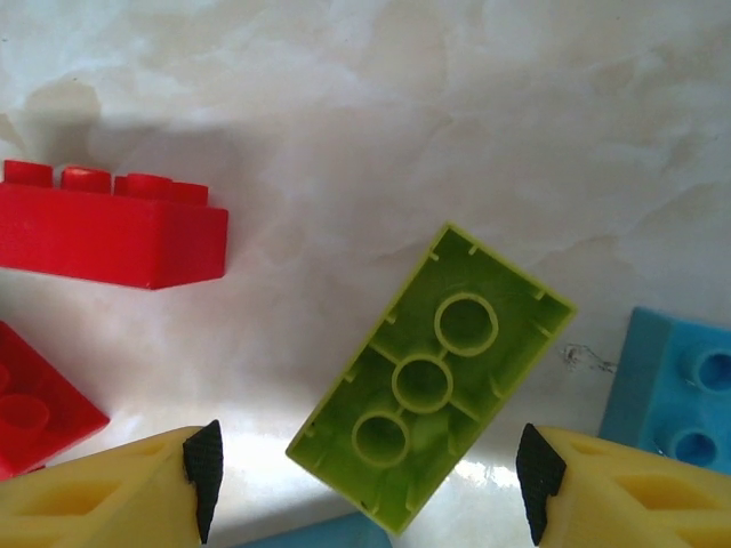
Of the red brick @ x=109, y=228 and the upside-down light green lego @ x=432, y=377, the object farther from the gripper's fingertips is the red brick.
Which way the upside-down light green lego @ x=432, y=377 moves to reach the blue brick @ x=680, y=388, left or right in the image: right.
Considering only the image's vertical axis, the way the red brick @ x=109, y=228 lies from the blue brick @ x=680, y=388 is up.
